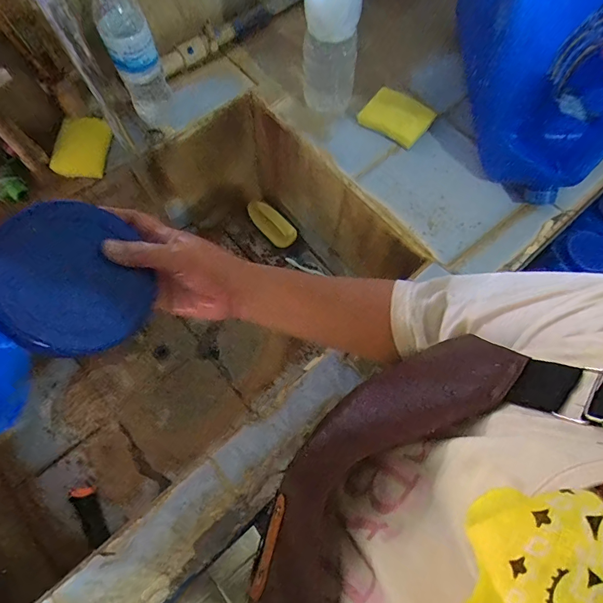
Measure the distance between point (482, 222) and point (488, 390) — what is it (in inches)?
15.58

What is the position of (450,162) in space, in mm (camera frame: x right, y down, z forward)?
(233, -219, 609)

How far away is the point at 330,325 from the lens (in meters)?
0.384

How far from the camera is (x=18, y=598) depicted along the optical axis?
1.916 ft

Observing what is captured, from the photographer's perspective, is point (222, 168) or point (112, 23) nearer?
point (112, 23)

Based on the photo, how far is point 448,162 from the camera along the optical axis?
0.608 meters

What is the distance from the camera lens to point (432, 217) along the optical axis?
0.569m

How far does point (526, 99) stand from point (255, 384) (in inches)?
24.30

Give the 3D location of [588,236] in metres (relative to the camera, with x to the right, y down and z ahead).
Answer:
(0.770, -0.173, 1.040)

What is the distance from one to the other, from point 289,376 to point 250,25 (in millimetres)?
641

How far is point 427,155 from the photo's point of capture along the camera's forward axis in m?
0.615

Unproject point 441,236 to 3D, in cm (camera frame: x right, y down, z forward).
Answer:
(20.2, -9.3, 55.8)

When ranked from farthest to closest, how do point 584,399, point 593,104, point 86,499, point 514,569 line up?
point 86,499 → point 593,104 → point 584,399 → point 514,569

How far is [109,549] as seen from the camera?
1.376 feet

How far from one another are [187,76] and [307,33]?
26.1 centimetres

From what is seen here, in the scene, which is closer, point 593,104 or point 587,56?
point 587,56

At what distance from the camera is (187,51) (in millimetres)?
652

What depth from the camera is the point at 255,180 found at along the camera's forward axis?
2.777ft

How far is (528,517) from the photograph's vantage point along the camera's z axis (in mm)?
136

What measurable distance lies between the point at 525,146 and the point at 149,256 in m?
0.503

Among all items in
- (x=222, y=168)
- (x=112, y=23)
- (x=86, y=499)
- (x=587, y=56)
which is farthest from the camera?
(x=222, y=168)

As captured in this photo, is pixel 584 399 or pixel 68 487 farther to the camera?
pixel 68 487

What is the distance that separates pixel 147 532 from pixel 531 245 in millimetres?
608
